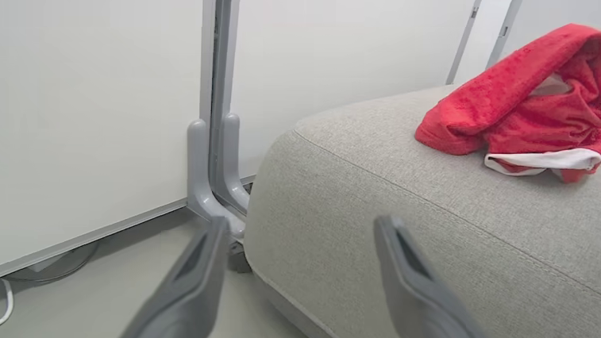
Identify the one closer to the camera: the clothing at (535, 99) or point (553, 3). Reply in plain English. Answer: The clothing at (535, 99), by the look of it.
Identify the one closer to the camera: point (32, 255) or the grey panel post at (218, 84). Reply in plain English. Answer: Point (32, 255), by the look of it.
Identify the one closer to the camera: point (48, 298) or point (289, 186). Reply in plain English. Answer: Point (289, 186), by the look of it.
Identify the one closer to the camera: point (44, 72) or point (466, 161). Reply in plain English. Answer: Point (466, 161), by the look of it.
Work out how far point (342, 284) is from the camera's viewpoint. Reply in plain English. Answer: Approximately 44.8 cm.
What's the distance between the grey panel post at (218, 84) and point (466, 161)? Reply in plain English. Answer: I'd say 48.2 cm.
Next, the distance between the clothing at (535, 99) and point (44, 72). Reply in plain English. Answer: I get 58.4 cm.
